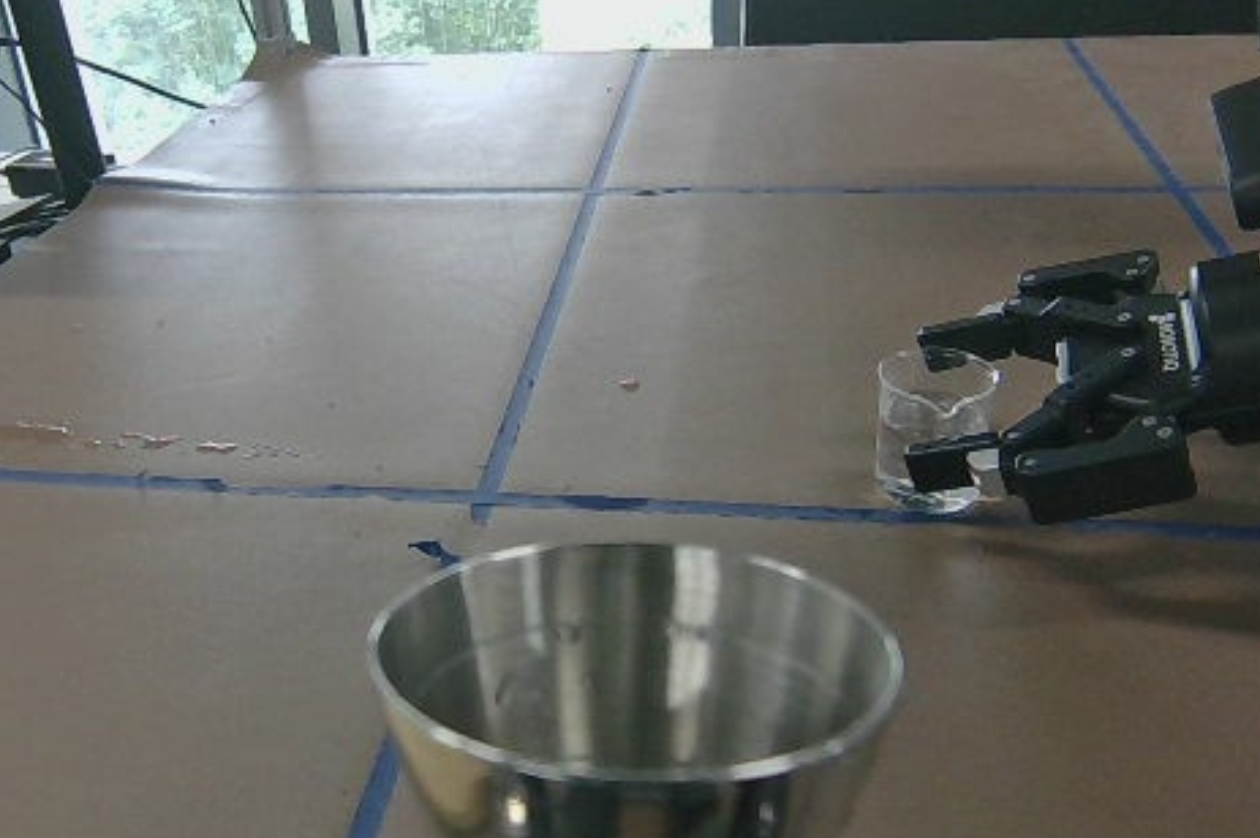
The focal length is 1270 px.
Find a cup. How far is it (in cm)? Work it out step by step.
Pixel: (942, 409)
Endpoints: (878, 429), (984, 432)
Apparent size = sqrt((984 - 878)**2 + (432 - 429)**2) = 106 px
Real size ~ 4.5 cm
Distance = focal length * real size / apparent size = 1270 * 4.5 / 106 = 53.9 cm
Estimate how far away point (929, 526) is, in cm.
54.7
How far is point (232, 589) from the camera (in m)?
0.545
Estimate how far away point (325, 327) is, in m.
0.761
